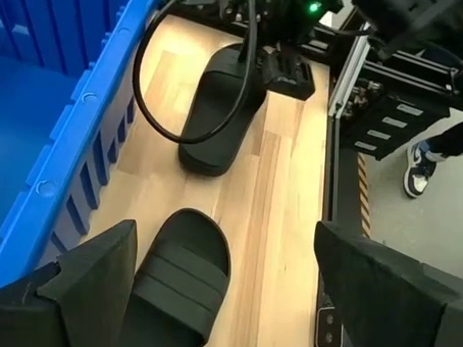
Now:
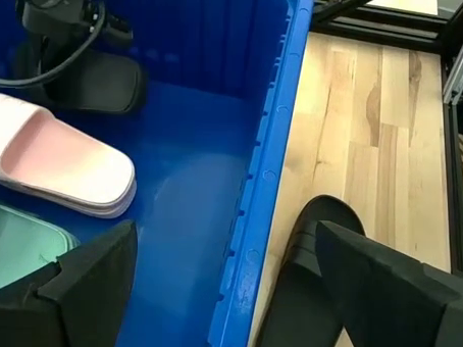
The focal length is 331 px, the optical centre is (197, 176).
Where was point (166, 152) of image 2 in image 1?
[5, 147]
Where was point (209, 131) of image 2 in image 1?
hidden
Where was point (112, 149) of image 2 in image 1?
out of view
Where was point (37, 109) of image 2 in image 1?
out of view
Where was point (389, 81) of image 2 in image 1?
hidden
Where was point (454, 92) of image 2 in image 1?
[338, 105]
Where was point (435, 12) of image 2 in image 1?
[328, 23]
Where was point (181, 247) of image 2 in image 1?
hidden
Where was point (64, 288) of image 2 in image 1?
on the gripper
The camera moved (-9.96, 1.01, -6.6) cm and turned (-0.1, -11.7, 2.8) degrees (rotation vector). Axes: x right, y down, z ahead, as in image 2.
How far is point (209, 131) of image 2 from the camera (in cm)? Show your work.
Match in image 1: hidden, so can't triangulate
Depth ~ 50.6 cm
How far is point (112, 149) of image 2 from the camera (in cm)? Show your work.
Match in image 1: out of view, so can't triangulate
Depth ~ 41.5 cm
